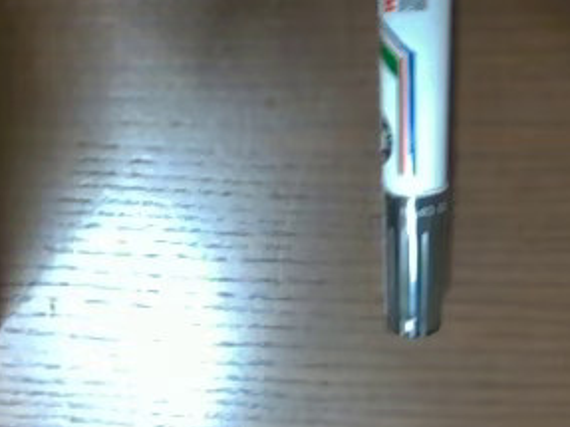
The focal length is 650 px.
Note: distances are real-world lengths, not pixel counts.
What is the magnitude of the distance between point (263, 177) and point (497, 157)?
5.8 centimetres

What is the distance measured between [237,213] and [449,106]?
0.195 feet

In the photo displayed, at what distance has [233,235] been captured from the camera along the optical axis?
171 mm

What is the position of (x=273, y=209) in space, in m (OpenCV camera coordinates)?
(-0.003, -0.001, 0.168)

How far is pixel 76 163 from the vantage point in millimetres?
164

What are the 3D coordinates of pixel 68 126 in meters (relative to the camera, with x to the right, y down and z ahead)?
(-0.055, -0.022, 0.160)

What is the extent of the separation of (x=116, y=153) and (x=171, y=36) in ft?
0.110

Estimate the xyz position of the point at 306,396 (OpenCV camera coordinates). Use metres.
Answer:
(0.006, 0.053, 0.190)

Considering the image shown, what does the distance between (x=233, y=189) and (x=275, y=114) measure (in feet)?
0.074

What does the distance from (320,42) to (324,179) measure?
3.4 cm

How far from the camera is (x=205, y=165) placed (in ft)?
0.537

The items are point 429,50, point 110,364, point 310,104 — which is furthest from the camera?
point 110,364

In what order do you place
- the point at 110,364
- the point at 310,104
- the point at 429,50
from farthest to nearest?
the point at 110,364
the point at 310,104
the point at 429,50

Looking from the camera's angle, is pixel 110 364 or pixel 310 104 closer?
pixel 310 104

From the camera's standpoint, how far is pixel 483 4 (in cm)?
14.7

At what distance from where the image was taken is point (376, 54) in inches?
5.99

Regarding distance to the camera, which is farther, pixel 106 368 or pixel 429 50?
pixel 106 368

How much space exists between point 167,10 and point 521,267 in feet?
0.364

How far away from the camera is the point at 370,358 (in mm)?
184

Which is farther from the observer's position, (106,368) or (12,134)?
(106,368)

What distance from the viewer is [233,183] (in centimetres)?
16.5

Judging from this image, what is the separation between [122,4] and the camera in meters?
0.149

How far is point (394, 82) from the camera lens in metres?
0.141
